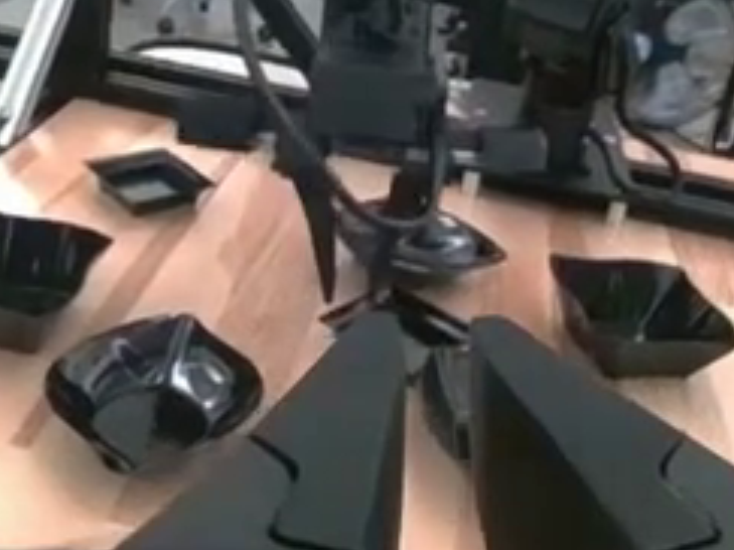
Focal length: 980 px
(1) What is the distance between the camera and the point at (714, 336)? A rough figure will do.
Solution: 53 centimeters
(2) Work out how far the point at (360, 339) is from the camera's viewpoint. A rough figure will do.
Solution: 10 centimeters
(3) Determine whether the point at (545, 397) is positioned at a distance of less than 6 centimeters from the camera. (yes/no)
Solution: no
